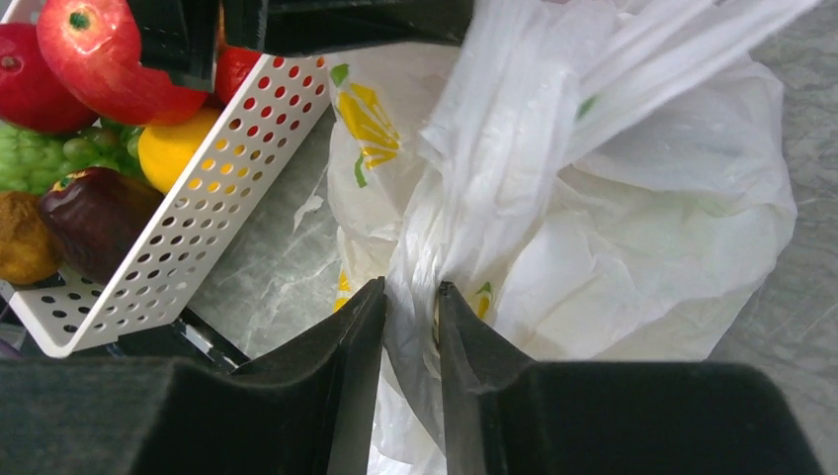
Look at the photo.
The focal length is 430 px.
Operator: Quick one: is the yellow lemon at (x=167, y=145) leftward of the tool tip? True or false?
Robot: True.
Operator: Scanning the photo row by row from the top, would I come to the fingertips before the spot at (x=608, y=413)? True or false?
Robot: True.
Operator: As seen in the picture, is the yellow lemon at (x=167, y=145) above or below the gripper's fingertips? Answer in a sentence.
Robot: In the picture, the yellow lemon at (x=167, y=145) is above the gripper's fingertips.
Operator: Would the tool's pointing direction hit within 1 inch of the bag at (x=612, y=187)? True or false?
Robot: False.
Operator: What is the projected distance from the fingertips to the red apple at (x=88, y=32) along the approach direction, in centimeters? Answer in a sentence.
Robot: To be level with the red apple at (x=88, y=32), the gripper must still advance 13.0 centimeters.
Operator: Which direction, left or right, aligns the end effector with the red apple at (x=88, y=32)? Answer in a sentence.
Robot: The side of the gripper that the red apple at (x=88, y=32) is on is the left.
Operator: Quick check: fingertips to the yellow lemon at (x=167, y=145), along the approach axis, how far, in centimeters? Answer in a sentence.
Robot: Along where the gripper points, the separation between its tips and the yellow lemon at (x=167, y=145) is 13.6 centimeters.
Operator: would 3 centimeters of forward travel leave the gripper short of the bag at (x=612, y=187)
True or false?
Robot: True.
